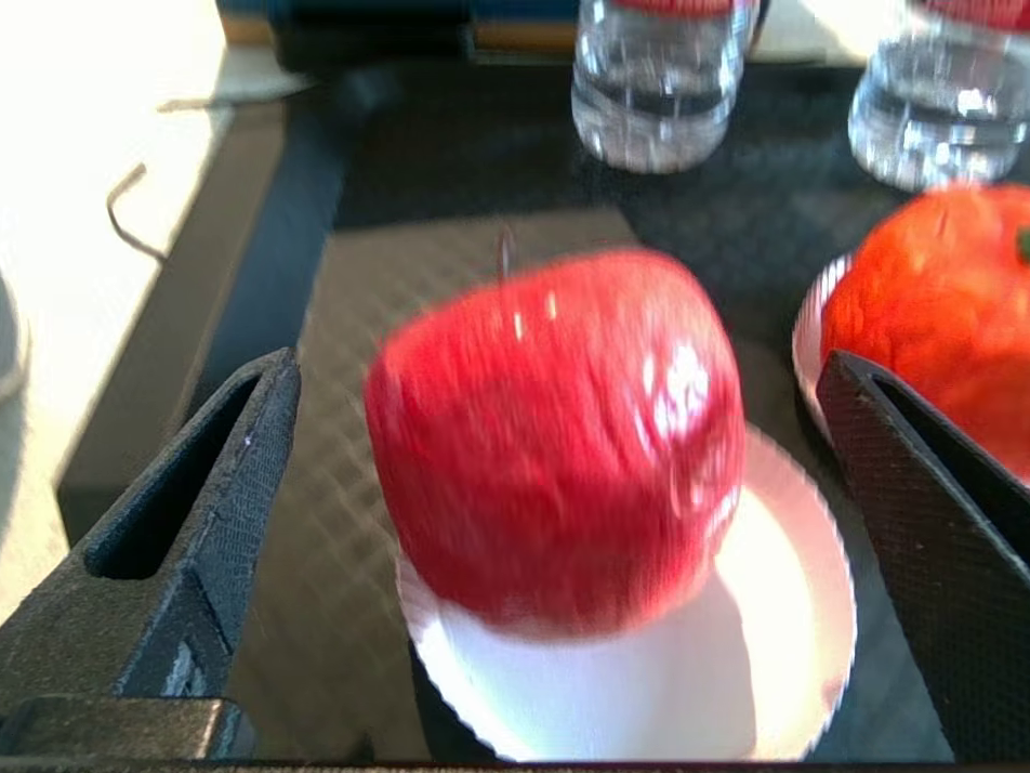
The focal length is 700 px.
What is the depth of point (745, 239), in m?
0.27
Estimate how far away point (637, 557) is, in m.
0.12
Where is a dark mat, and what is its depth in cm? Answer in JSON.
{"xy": [460, 173], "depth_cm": 28.6}
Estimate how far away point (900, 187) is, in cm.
28.9
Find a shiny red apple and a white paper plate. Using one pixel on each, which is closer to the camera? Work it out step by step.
Shiny red apple: at (557, 432), depth: about 11.3 cm
White paper plate: at (763, 650), depth: about 15.9 cm
Depths: 11.3 < 15.9
Closer: shiny red apple
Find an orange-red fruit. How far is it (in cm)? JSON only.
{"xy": [990, 314], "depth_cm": 15.9}
